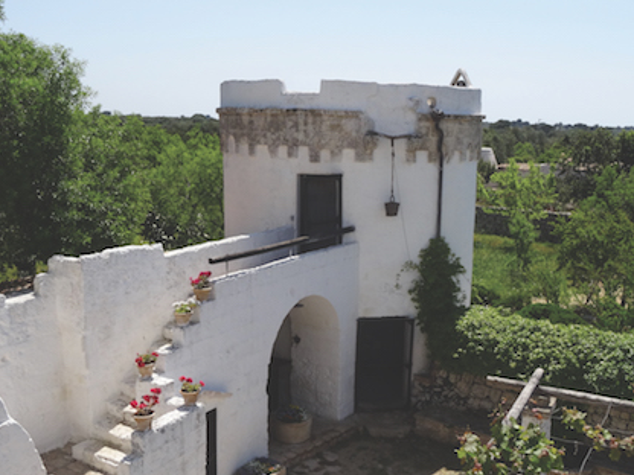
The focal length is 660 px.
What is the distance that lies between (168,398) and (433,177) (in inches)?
290

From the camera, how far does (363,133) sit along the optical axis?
13.1 m

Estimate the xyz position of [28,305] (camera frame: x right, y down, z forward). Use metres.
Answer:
(-3.89, 0.92, 8.92)

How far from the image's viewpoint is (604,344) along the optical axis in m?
12.1

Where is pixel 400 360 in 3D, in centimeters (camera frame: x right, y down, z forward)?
(186, 275, 1455)

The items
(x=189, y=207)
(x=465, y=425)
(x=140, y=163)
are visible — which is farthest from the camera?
(x=189, y=207)

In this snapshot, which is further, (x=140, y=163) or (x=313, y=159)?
(x=140, y=163)

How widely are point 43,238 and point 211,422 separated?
4.95 metres

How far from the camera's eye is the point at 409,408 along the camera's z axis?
14.3 metres

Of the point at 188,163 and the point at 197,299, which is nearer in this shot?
the point at 197,299

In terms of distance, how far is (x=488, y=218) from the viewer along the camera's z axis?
41616mm

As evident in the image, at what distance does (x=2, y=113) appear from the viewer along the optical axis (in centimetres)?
1247

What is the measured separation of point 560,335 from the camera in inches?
499

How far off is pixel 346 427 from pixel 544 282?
10.2m

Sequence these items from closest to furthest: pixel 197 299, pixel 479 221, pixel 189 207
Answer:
pixel 197 299 < pixel 189 207 < pixel 479 221

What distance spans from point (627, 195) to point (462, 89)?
1524 centimetres

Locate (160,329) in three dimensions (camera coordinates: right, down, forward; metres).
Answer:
(-2.46, 1.46, 10.36)

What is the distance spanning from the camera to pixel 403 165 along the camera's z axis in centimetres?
1347

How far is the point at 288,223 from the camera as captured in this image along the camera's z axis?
13.6 m

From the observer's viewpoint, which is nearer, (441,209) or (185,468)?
(185,468)

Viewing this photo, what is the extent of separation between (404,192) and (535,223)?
93.1ft

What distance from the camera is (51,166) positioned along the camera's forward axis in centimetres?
1278

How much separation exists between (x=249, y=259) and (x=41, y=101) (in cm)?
490
